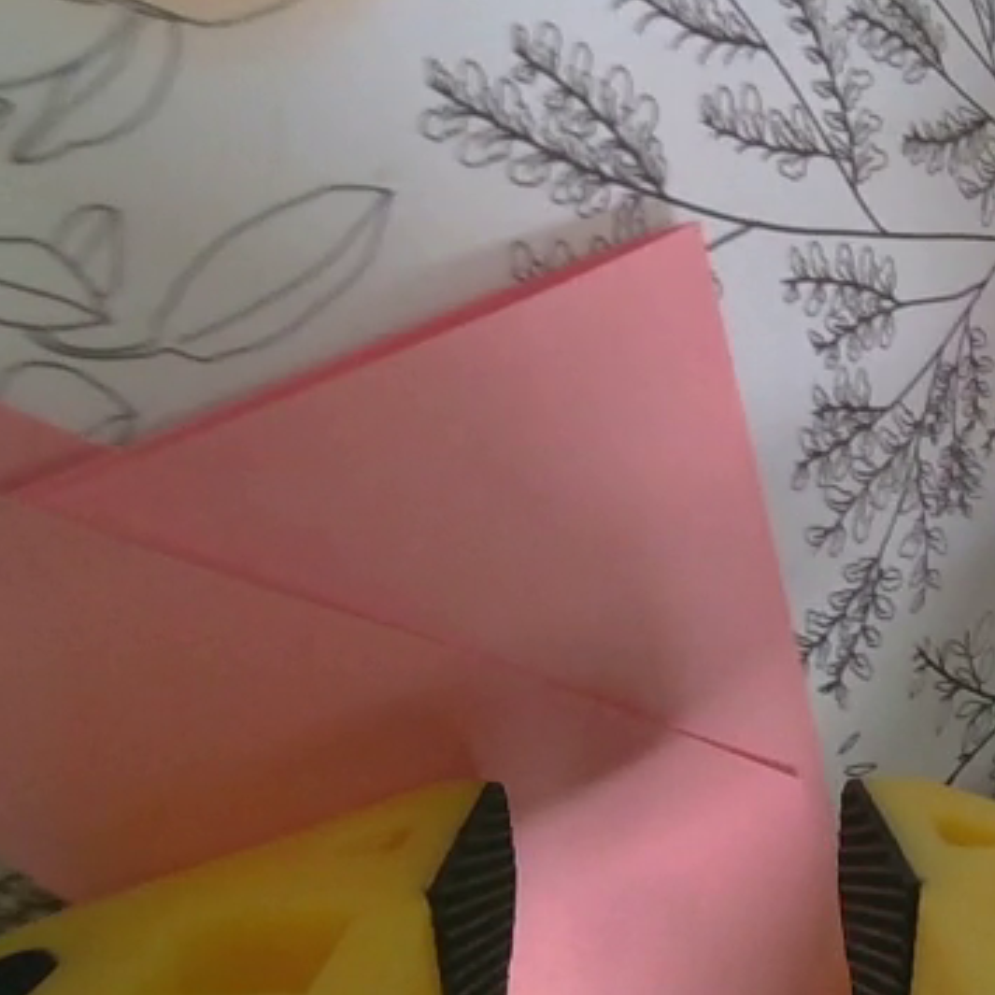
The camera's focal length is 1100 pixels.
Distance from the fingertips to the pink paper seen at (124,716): 2in.
